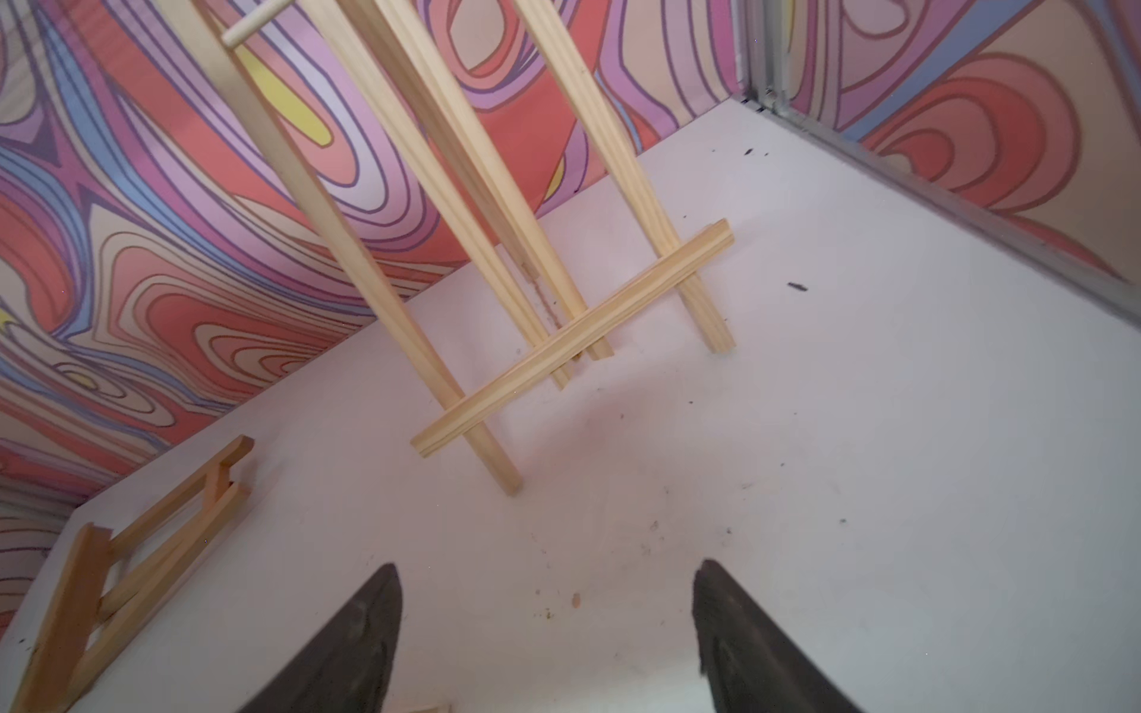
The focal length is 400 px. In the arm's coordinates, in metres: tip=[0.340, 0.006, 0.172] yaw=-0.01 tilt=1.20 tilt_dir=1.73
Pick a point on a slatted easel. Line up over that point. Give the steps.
Slatted easel: pixel (378, 35)
Going straight down, the gripper lands at: (683, 658)
Offset right in the picture ≈ -0.060 m
Offset up in the picture ≈ 0.220 m
Picture right, in the arm's axes = (cos(yaw), sin(yaw)) = (cos(-0.01), sin(-0.01)) = (1.000, -0.010)
Picture up, in the arm's axes = (-sin(yaw), cos(yaw)) = (0.010, 1.000)
Move = offset right · picture right + offset up · picture up = -0.060 · (1.000, -0.010) + 0.220 · (0.010, 1.000) = (-0.058, 0.221) m
Target = tip + move = (0.340, 0.006) + (-0.058, 0.221) = (0.282, 0.227) m
Distance to move = √((-0.058)² + 0.221²) = 0.228 m
Lined up already (within 0.02 m)? 0.228 ≥ 0.02, so no
